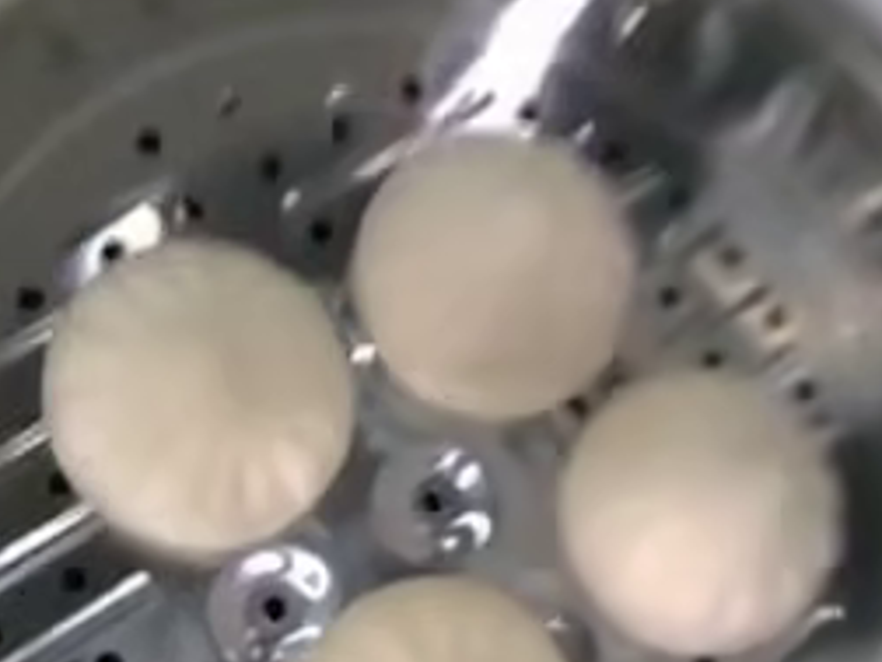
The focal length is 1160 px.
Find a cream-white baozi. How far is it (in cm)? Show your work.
Position in the image: (201, 369)
Edge pixels: (130, 263), (268, 539)
Span in the image = √((268 − 130)² + (539 − 263)²) = 309 px
Physical span ≈ 7.4 cm
Depth = focal length × physical span ÷ span in the image = 1160 × 7.4 ÷ 309 = 27.8 cm
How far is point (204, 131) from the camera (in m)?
0.318
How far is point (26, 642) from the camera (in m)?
0.286
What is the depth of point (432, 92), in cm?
33.4
